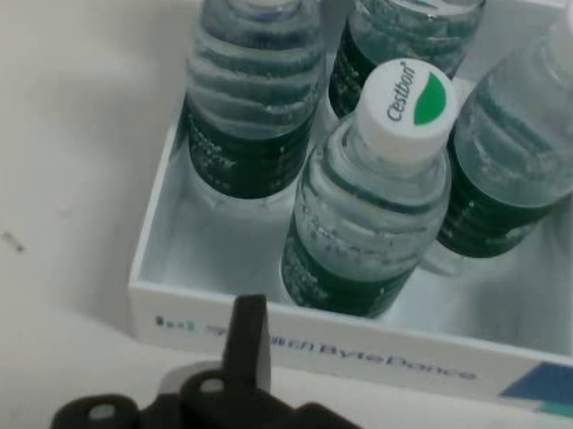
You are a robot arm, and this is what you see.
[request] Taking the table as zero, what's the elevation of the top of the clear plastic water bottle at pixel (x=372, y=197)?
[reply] 18.9 centimeters
